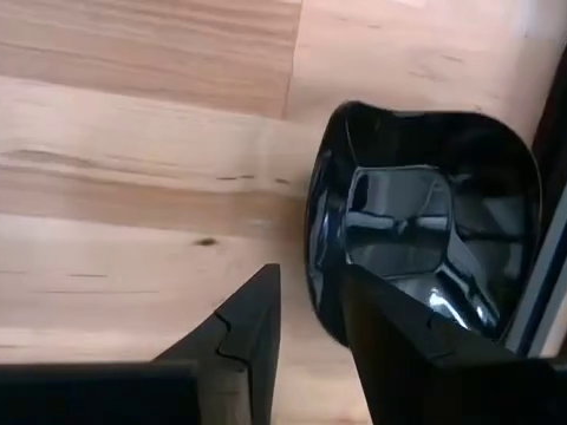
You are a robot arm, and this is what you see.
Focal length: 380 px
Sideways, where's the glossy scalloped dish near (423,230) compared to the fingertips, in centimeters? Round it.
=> Right: 4 centimeters.
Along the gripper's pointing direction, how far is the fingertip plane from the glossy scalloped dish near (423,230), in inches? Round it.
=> 1 inch.
